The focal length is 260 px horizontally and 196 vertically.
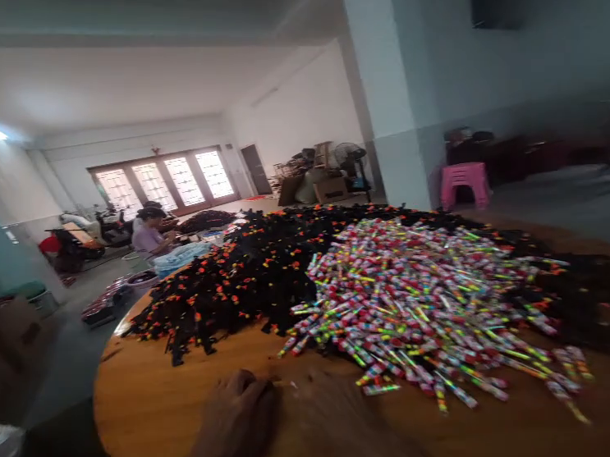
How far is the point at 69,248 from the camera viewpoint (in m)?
4.822

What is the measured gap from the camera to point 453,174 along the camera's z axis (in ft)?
9.591

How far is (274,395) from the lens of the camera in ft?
1.349

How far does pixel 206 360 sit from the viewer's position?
0.505 metres

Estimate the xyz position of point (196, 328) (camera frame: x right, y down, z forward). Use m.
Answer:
(-0.256, 0.307, 0.576)

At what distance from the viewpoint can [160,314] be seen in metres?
0.635

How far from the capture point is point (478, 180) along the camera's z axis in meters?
2.745

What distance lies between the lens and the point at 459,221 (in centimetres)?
79.3

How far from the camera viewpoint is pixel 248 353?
1.664 feet

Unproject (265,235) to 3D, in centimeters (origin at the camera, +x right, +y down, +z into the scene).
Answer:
(-10.8, 2.4, 67.0)

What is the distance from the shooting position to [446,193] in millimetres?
3096

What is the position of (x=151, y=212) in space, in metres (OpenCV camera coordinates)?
(-1.547, -0.207, 2.317)
